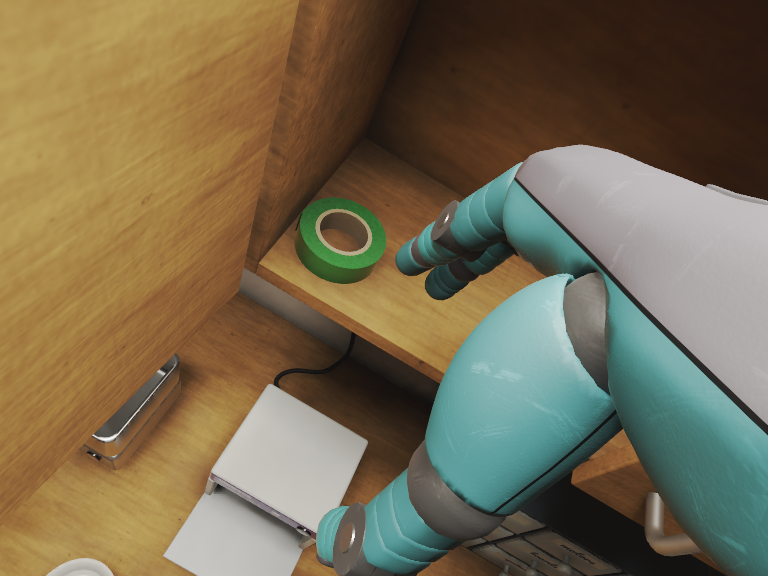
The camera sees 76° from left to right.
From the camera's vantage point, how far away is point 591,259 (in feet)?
0.27

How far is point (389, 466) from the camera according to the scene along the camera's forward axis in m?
0.65

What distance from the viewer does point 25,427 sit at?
18.8 cm

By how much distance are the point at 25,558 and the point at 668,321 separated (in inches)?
24.52

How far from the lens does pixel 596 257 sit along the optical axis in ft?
0.27

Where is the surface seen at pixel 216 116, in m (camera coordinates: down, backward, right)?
(-0.060, -0.173, -0.059)

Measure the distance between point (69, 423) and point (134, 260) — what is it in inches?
3.65

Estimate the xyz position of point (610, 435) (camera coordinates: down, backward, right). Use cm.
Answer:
(2.5, -8.3, 3.8)

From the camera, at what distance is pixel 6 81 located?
9.8 centimetres

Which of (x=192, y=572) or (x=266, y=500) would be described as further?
(x=192, y=572)

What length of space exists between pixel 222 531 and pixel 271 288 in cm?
30.0

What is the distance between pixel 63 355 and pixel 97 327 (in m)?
0.01

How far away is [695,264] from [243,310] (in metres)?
0.68

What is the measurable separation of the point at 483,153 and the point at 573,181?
31.8cm

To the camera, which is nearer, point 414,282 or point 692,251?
point 692,251

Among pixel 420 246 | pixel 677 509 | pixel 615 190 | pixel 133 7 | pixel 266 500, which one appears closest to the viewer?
pixel 677 509

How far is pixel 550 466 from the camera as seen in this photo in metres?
0.09

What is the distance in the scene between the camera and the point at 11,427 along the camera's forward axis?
0.18m

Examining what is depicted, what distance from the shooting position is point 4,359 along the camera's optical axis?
0.15 m

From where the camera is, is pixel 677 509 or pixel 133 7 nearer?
pixel 677 509

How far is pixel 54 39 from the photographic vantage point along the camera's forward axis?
0.332ft

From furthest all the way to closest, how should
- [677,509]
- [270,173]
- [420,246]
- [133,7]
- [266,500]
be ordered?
[266,500]
[270,173]
[420,246]
[133,7]
[677,509]

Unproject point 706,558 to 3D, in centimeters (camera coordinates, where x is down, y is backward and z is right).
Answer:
(18.2, -33.3, 21.7)
